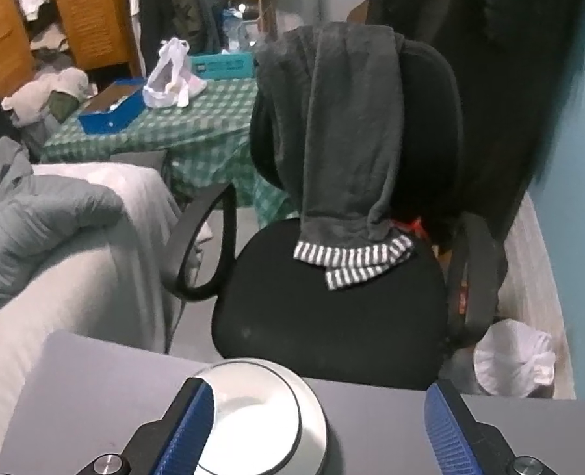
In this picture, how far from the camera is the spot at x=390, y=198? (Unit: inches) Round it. Approximately 34 in
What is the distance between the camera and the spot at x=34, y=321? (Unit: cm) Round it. Approximately 86 cm
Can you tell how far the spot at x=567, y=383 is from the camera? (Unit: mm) Approximately 695 mm
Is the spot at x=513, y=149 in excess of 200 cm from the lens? No
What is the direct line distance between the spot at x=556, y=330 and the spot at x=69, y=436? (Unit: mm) Approximately 1012 mm
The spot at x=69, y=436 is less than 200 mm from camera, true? No
